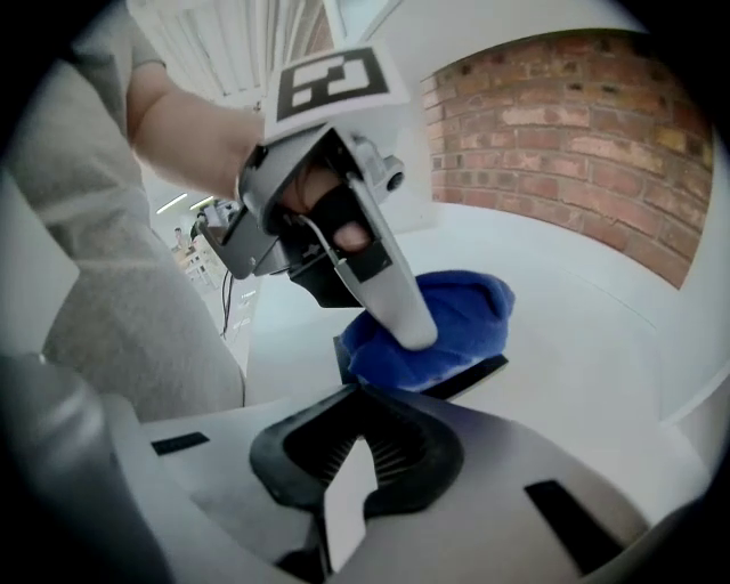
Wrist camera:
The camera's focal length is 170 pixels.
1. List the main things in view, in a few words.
gripper, person, marker tag, cloth, white surface, brick wall
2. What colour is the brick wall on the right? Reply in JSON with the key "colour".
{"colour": "reddish brown"}
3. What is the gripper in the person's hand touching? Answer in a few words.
a folded blue cloth
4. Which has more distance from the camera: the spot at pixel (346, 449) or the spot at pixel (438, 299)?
The spot at pixel (438, 299) is the more distant one.
